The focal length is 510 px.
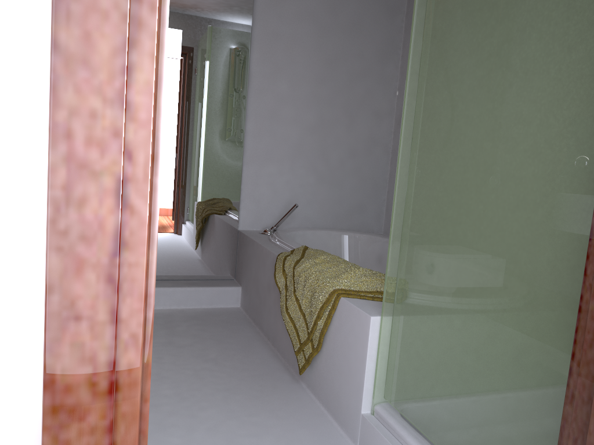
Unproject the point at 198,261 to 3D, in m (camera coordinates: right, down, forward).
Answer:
(-0.61, 0.24, 3.19)

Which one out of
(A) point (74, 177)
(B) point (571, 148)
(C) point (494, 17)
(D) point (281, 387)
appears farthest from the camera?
(D) point (281, 387)

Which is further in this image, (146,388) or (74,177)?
(146,388)

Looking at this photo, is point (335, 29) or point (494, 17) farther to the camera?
point (335, 29)

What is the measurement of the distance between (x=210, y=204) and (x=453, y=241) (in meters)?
2.05

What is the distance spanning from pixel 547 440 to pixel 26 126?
1.09 meters

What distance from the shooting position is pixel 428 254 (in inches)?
57.2

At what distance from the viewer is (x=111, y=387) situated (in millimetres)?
455

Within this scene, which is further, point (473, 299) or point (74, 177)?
point (473, 299)

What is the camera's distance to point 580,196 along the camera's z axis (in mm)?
998

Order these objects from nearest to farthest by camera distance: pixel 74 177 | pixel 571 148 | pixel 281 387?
pixel 74 177, pixel 571 148, pixel 281 387

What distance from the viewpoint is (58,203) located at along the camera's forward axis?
1.37 feet

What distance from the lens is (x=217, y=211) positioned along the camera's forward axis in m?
3.19

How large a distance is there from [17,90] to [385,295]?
132 cm

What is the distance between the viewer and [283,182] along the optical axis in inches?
131

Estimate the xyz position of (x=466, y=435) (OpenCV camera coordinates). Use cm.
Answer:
(42, 53, 128)

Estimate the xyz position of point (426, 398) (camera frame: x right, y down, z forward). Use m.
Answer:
(0.36, 0.50, 1.44)

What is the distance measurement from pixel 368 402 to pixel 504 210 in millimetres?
821

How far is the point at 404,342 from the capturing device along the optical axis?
1.56 metres

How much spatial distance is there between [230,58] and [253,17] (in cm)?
29

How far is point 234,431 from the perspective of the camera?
1.73 m

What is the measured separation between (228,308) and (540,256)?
7.44 ft

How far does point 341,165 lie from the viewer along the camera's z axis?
11.3 feet
